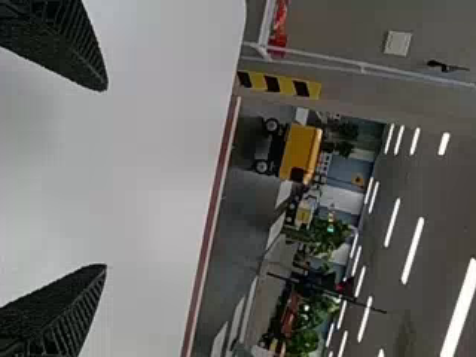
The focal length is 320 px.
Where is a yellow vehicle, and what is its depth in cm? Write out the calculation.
Position in the image: (289, 162)
Opposite edges: (281, 179), (295, 124)
Apparent size = √((295 − 281)² + (179 − 124)²) = 57 px
Physical size ≈ 71.3 cm
Depth = focal length × physical size / apparent size = 320 × 71.3 / 57 = 400.3 cm
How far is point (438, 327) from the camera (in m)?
4.087
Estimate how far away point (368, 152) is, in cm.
1161.9
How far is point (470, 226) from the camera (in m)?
3.892
